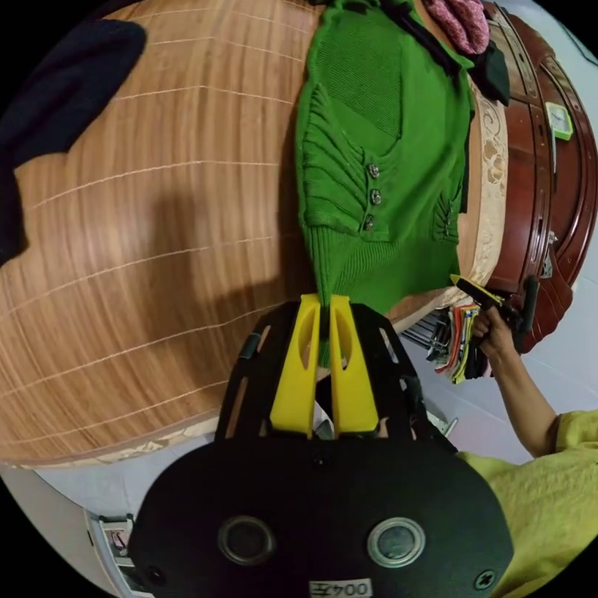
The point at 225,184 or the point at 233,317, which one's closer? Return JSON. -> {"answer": "point at 225,184"}
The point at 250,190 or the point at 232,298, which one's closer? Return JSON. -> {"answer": "point at 250,190"}
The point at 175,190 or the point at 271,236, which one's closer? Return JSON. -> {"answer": "point at 175,190"}
